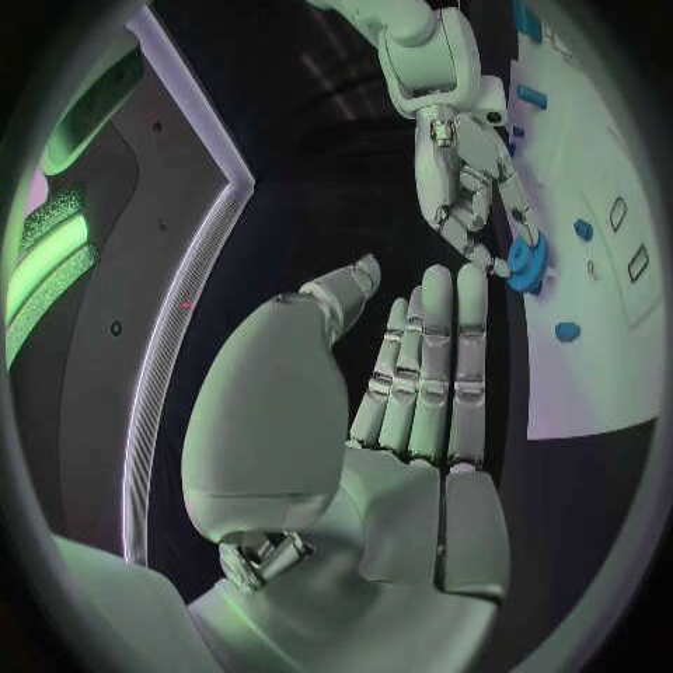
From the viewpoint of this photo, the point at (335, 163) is 1.061 m away.
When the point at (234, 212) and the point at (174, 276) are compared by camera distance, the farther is the point at (234, 212).
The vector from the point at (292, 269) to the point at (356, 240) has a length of 0.321 m.
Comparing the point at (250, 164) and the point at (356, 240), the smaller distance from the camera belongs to the point at (356, 240).
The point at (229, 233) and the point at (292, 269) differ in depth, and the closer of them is the point at (292, 269).
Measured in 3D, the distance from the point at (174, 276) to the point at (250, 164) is 1.059 m.
